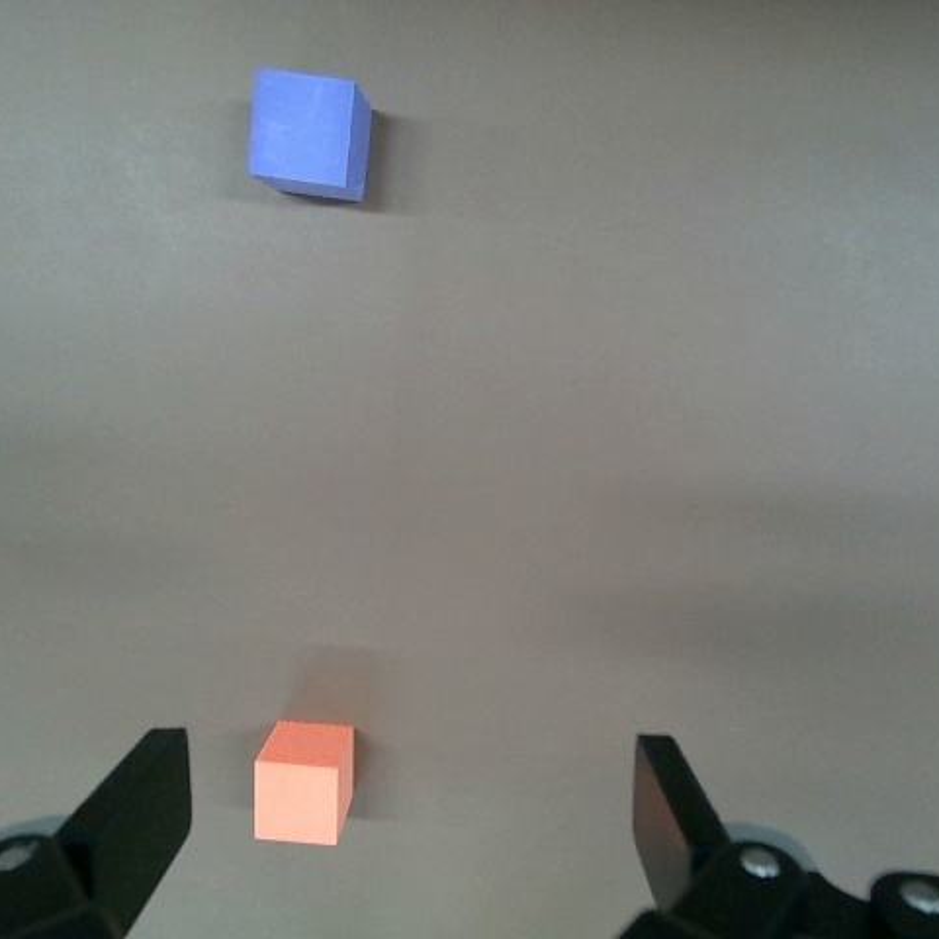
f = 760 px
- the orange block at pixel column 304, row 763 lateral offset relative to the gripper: left 0.103 m
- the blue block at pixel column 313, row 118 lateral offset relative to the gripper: left 0.076 m
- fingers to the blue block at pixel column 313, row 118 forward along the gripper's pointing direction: 0.304 m
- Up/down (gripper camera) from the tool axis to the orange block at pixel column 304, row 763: down
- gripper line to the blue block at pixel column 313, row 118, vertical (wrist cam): up 0.233 m
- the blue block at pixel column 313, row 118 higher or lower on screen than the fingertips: higher
